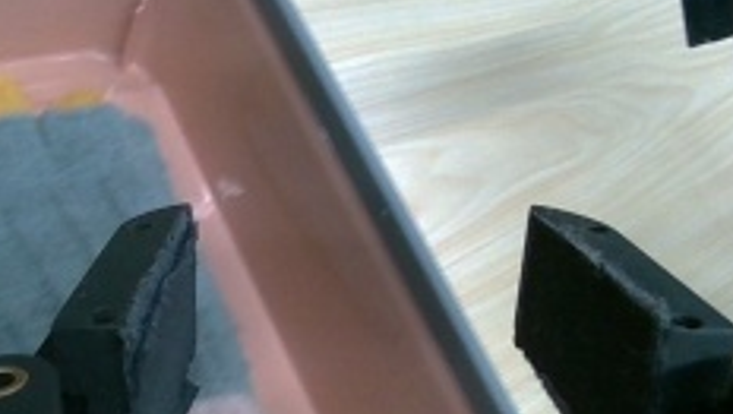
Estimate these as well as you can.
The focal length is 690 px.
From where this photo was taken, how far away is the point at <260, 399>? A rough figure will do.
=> The point at <260, 399> is at a depth of 24 centimeters.
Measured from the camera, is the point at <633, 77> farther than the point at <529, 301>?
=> yep
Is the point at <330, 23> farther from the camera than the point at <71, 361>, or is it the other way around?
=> Checking the point at <330, 23> against the point at <71, 361>, the farther from the camera turns out to be the point at <330, 23>.
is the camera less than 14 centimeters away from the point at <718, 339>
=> yep
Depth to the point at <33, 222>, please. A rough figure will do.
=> The point at <33, 222> has a depth from the camera of 17 centimeters.
